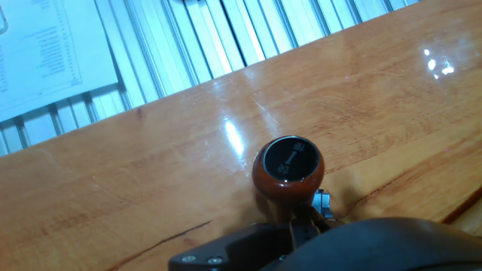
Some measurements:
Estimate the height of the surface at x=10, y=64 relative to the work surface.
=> About 0.015 m.
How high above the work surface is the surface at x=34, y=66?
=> About 0.016 m.
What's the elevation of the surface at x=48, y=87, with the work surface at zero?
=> About 0.022 m.
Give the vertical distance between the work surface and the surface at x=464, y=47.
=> About 0.000 m.
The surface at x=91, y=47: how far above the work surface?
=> About 0.015 m.
